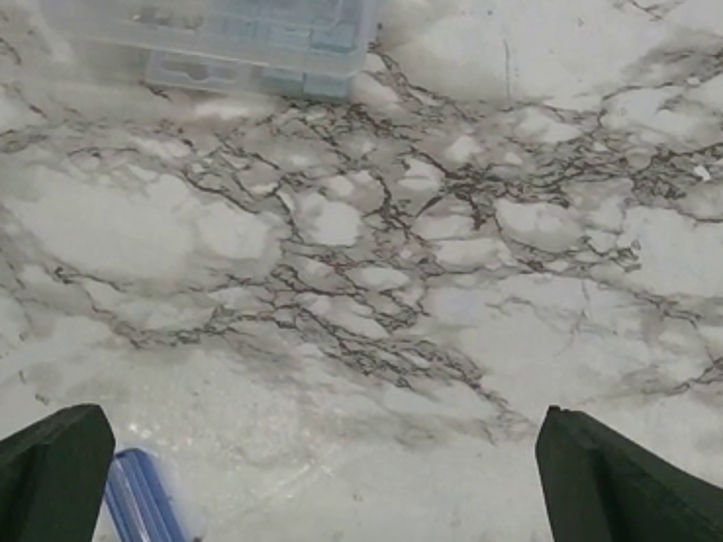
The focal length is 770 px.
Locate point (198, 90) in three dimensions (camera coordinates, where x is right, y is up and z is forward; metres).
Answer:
(-0.075, 0.082, 0.358)

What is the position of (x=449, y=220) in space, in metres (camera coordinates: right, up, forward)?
(0.039, 0.022, 0.346)

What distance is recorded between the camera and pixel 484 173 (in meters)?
0.354

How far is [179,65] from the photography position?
33.4 cm

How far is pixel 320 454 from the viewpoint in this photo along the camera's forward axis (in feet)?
1.025

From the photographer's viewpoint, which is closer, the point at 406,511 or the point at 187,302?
the point at 406,511

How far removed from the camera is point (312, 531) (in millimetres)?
303

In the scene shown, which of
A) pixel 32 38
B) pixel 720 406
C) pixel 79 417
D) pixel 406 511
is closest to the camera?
pixel 79 417

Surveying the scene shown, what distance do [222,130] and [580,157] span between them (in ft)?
0.540

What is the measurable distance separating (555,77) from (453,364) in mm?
148

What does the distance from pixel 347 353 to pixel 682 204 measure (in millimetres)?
169

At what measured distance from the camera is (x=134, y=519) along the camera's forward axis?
0.934 feet

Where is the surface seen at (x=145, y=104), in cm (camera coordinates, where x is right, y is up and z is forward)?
(-9.8, 7.5, 35.5)

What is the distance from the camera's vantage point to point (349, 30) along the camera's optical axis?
33.2 cm

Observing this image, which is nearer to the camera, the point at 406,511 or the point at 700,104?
the point at 406,511

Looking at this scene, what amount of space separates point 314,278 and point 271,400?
0.183 feet

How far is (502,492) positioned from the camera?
312mm

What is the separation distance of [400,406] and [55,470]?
0.211 meters

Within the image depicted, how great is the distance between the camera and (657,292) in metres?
0.342

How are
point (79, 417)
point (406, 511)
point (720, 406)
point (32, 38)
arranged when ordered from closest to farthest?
point (79, 417), point (406, 511), point (720, 406), point (32, 38)

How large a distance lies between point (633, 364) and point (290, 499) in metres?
0.158

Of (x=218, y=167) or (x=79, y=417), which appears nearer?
(x=79, y=417)

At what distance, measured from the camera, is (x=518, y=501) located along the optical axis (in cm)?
31.1
